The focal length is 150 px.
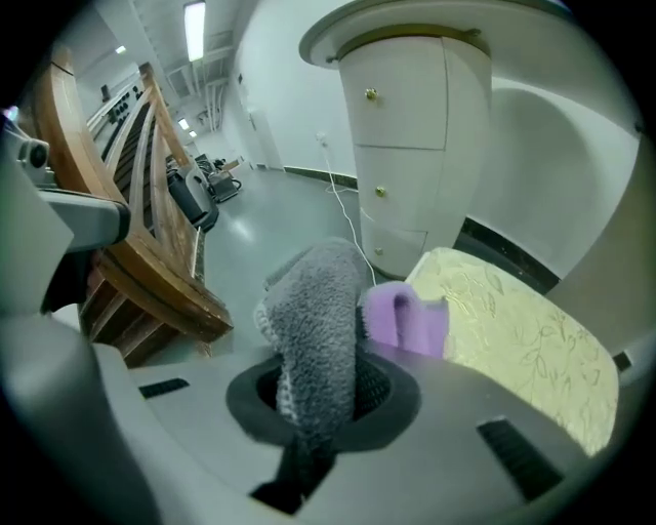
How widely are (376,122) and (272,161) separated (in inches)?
111.91

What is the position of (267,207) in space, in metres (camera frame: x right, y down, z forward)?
(-0.581, -0.528, 1.421)

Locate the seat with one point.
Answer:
(523,339)

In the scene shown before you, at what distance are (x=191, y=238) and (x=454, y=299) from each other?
60.47 inches

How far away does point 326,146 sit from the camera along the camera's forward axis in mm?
1180

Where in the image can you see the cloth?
(313, 318)

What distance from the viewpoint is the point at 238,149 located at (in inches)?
143.88

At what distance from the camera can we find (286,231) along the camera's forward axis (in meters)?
1.042

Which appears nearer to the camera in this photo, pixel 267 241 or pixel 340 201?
pixel 267 241

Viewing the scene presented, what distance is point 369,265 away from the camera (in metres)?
0.672

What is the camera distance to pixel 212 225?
145.4 cm

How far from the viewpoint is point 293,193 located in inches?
58.55

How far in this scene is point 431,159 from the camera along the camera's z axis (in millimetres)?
251

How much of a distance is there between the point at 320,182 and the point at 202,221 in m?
1.306

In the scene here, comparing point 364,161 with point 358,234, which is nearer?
point 364,161

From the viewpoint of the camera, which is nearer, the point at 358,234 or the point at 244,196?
the point at 358,234

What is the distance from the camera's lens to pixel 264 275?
0.799 metres

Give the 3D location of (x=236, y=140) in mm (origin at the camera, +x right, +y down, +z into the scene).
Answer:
(-2717, -3642, 3584)

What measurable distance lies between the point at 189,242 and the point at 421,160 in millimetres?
1429
